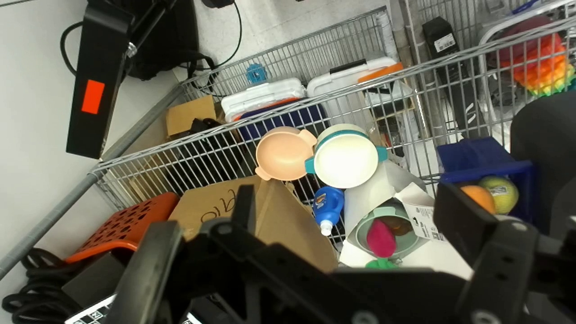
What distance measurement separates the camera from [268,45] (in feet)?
4.391

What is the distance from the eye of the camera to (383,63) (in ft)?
3.338

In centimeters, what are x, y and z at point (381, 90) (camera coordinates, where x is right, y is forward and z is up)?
(28.8, 100.8, 21.9)

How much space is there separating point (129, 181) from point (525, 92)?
1.187 metres

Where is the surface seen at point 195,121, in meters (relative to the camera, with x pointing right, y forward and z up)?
(-0.319, 1.156, 0.143)

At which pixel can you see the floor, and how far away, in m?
[269, 18], 1.281 m

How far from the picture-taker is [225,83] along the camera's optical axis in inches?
56.16

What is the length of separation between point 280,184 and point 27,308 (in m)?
0.542

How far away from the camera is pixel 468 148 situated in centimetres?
63.3

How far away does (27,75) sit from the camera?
767 mm

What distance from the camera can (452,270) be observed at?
2.022 ft

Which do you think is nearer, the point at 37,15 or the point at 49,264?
the point at 49,264

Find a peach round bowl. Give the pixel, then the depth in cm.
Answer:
(283,155), 72.6 cm

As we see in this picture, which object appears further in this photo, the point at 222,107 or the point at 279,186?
the point at 222,107

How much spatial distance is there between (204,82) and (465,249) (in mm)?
1414

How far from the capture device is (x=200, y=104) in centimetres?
118.7

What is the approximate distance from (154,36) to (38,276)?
733 millimetres

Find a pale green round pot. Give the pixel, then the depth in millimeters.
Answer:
[407, 245], 654 millimeters

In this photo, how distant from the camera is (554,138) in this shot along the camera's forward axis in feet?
1.642

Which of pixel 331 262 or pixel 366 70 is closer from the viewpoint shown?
pixel 331 262
